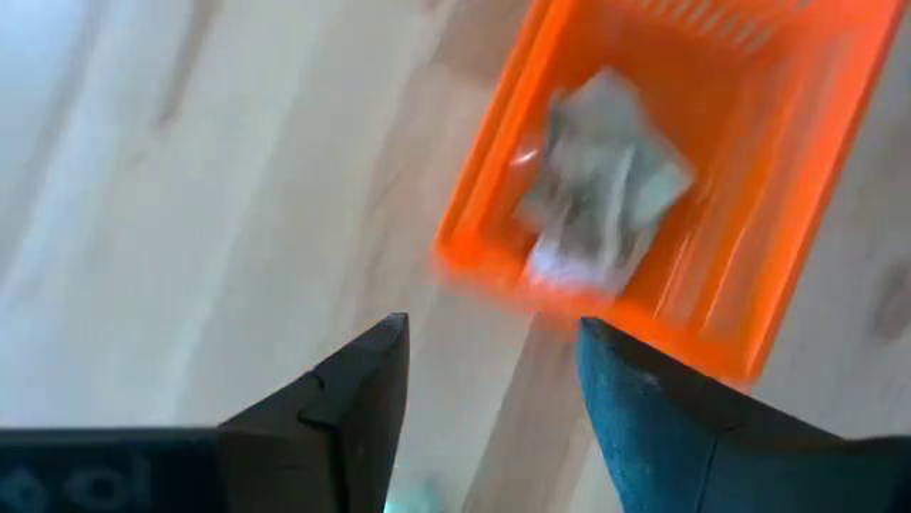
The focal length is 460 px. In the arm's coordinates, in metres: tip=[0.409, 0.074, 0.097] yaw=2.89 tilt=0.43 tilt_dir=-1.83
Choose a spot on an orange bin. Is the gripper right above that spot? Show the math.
Orange bin: pixel (750, 71)
Spot straight below the gripper: (482, 322)
Offset right in the picture ≈ 0.120 m
Offset up in the picture ≈ 0.110 m
Picture right, in the arm's axes = (cos(yaw), sin(yaw)) = (cos(2.89), sin(2.89)) = (-0.969, 0.249)
Picture up, in the arm's axes = (-sin(yaw), cos(yaw)) = (-0.249, -0.969)
Move = offset right × picture right + offset up × picture up = 0.120 × (-0.969, 0.249) + 0.110 × (-0.249, -0.969) = (-0.144, -0.077) m
Goal = tip + move = (0.409, 0.074) + (-0.144, -0.077) = (0.265, -0.003) m
Length of the move = √((-0.144)² + (-0.077)²) = 0.163 m
Lined up (within 0.02 m)? 0.163 ≥ 0.02, so no
